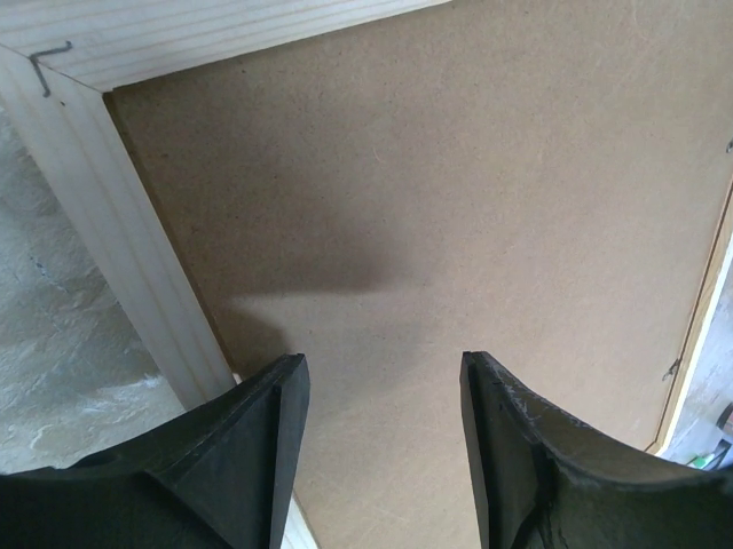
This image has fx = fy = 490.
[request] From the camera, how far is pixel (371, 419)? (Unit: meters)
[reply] Roughly 0.196 meters from the viewpoint.
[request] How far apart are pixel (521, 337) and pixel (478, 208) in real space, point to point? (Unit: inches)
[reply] Roughly 3.3 inches in a straight line.
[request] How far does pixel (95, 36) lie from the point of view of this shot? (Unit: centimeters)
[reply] Close to 9.6 centimeters.
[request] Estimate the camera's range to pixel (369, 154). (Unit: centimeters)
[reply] Somewhere near 14.5 centimeters.
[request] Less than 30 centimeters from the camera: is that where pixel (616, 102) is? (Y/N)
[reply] Y
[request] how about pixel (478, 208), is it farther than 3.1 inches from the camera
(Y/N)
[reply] Y
